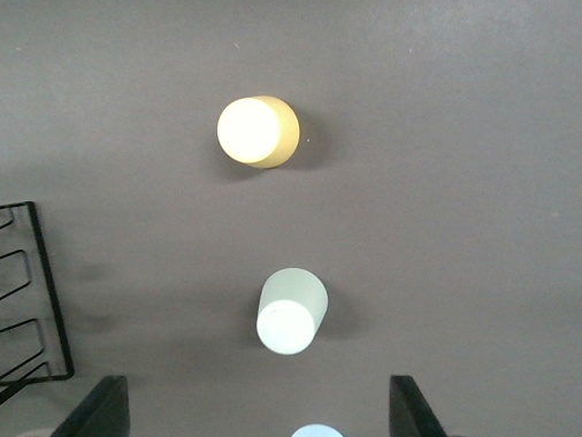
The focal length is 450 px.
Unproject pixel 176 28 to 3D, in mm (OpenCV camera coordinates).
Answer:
(-120, -200, 470)

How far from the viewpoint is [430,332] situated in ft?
1.653

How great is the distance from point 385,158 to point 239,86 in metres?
0.172

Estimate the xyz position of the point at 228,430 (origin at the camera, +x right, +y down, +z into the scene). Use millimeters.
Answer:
(-79, 269, 550)

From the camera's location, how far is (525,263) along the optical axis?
48.0 cm

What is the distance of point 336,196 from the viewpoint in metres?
0.486

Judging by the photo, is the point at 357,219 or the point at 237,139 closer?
the point at 237,139

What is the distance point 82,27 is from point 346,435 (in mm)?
559

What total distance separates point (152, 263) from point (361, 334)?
258 millimetres

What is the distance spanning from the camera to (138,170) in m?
0.500

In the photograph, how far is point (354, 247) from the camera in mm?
494

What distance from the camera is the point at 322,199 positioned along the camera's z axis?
1.601 ft

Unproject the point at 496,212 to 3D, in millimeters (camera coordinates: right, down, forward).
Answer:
(216, -6, 474)

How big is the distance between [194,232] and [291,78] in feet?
0.656

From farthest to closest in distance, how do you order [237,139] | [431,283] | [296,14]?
[431,283]
[296,14]
[237,139]

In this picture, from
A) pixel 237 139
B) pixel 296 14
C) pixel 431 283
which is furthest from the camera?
pixel 431 283

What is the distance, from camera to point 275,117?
39.7 cm

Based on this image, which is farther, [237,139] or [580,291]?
[580,291]

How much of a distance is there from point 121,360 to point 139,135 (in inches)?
11.01

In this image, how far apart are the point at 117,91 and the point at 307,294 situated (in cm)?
30.2

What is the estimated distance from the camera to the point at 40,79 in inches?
19.37

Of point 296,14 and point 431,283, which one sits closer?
point 296,14

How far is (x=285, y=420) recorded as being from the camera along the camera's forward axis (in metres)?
0.540
